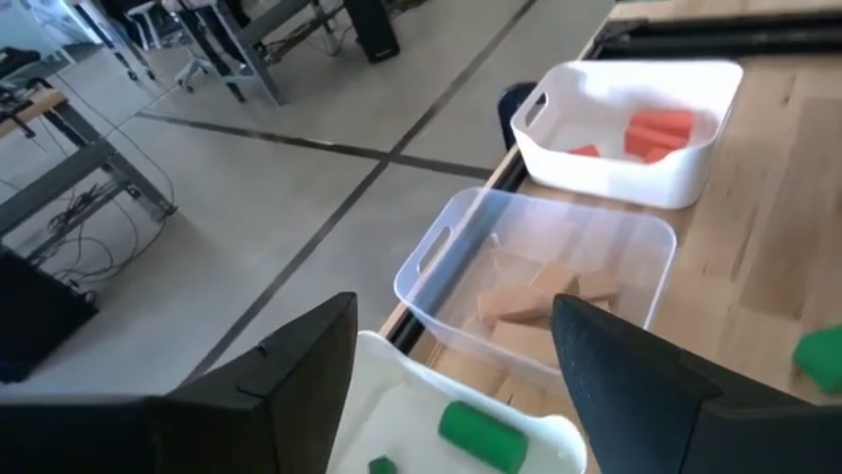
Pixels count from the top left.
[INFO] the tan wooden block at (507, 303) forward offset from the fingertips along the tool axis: 25.2 centimetres.
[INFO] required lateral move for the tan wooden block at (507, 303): Right.
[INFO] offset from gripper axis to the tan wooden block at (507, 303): 6.5 centimetres right, 13.2 centimetres down.
